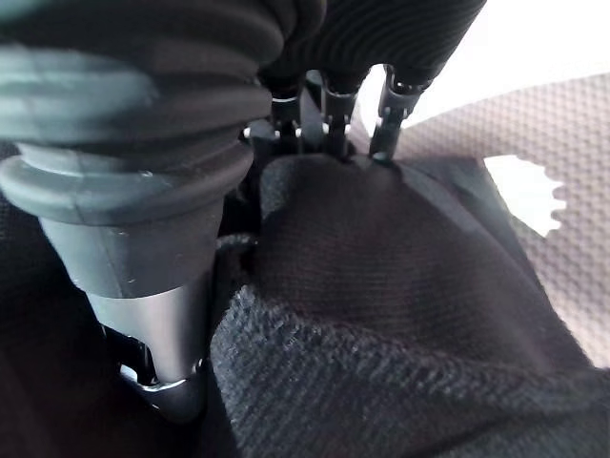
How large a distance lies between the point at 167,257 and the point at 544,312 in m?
0.115

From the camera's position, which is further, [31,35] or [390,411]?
[390,411]

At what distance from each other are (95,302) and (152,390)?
2.9 centimetres

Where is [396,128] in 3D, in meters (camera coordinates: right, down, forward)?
(0.053, -0.058, 0.151)

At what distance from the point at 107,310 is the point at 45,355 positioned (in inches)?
1.04

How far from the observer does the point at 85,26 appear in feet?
0.125

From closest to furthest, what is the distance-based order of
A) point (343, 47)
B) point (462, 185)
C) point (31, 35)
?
point (31, 35), point (343, 47), point (462, 185)

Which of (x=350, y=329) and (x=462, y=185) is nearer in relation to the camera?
(x=350, y=329)

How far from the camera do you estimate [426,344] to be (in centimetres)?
7.6

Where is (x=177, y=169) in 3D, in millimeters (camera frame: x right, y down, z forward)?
(-21, -14, 56)

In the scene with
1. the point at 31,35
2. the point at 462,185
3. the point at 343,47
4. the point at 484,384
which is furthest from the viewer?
the point at 462,185

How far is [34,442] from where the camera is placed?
7.1 cm

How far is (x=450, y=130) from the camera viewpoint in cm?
19.9

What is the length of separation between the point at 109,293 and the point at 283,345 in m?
0.037

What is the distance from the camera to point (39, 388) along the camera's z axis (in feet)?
0.235

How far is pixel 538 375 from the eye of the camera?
6.2 cm

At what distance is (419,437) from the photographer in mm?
62

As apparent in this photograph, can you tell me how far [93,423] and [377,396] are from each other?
0.069m

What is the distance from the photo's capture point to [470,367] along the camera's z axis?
62 millimetres

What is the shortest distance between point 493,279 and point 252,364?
3.27 inches

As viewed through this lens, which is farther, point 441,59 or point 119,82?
point 441,59

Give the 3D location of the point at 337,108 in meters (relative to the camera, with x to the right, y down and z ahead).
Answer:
(0.022, -0.062, 0.139)

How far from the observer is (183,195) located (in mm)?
57
